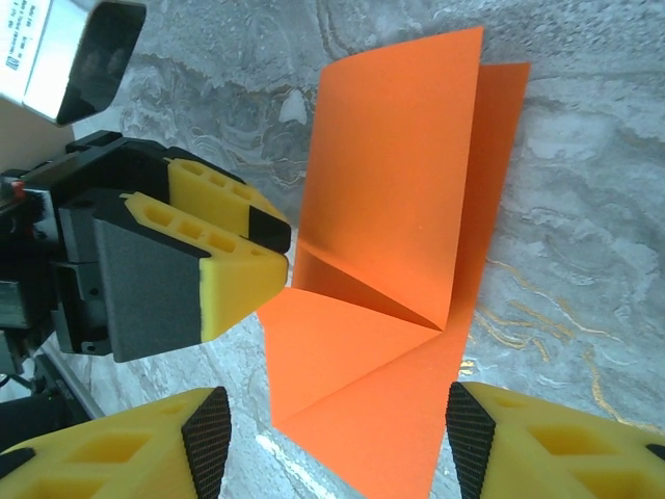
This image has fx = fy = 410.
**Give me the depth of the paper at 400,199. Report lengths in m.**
Estimated at 0.16 m.

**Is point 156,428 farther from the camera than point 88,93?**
No

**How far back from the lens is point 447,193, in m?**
It's 0.14 m away.

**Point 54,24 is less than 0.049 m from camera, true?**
No

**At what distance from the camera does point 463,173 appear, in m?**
Looks like 0.14 m.

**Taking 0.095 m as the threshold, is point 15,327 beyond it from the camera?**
Yes

